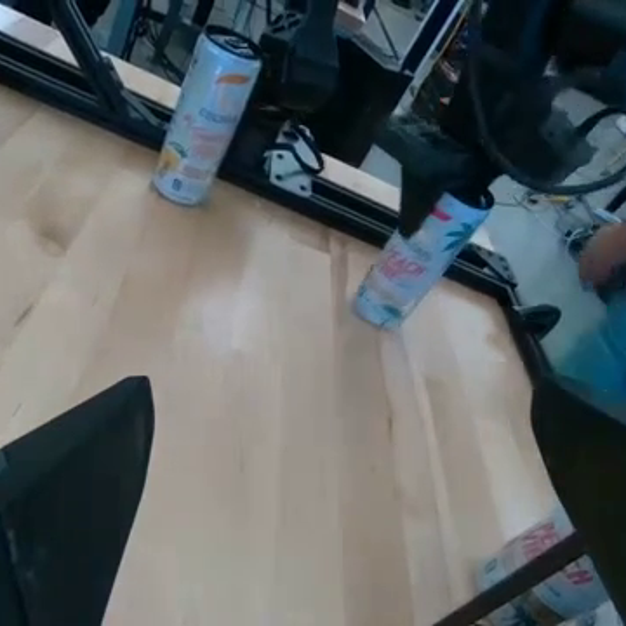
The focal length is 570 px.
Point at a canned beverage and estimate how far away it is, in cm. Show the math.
Pixel: (416, 259)
Edges: (391, 239), (440, 275)
Apparent size = √((440 - 391)² + (275 - 239)²) = 61 px
Physical size ≈ 5.5 cm
Depth = focal length · physical size / apparent size = 570 · 5.5 / 61 = 51.4 cm
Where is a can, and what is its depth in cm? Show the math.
Pixel: (223, 72)
Edges: (176, 106), (234, 127)
Apparent size = √((234 - 176)² + (127 - 106)²) = 62 px
Physical size ≈ 5.5 cm
Depth = focal length · physical size / apparent size = 570 · 5.5 / 62 = 50.6 cm
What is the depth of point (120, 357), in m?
0.391
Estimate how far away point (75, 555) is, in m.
0.078
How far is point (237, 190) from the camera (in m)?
0.621
